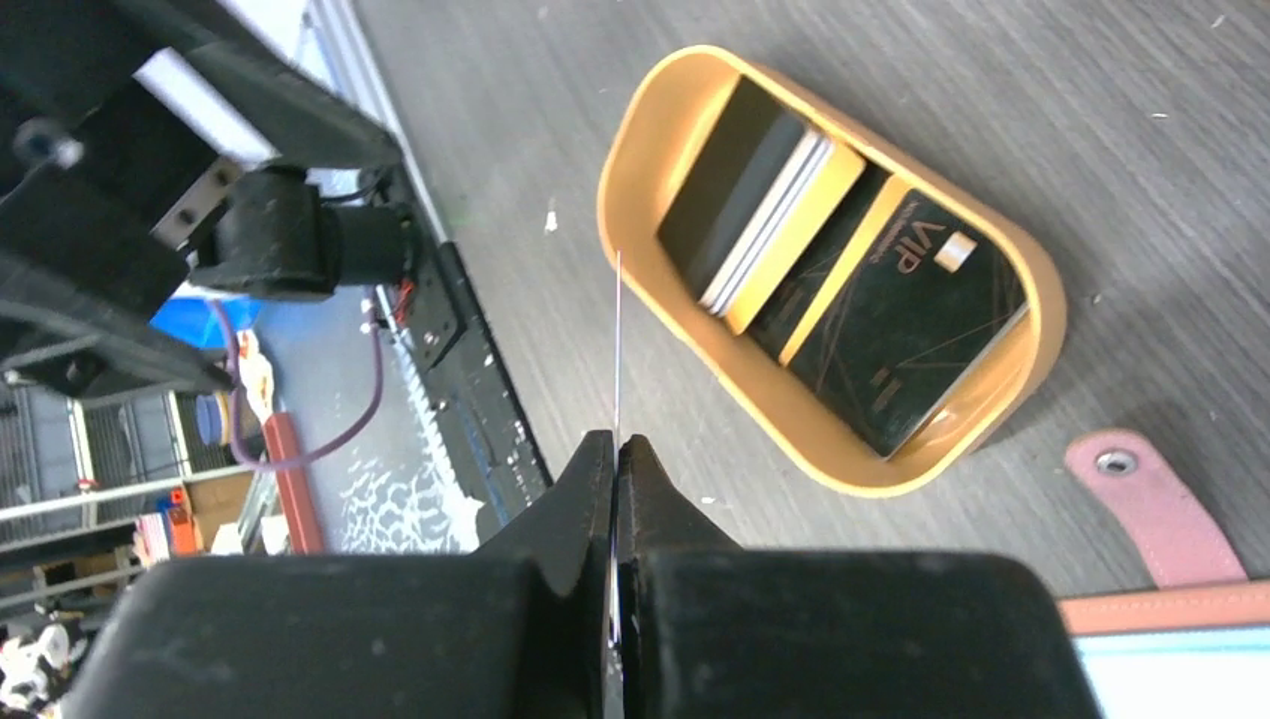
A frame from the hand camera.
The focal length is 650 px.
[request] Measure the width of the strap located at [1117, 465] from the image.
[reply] 2.2 centimetres
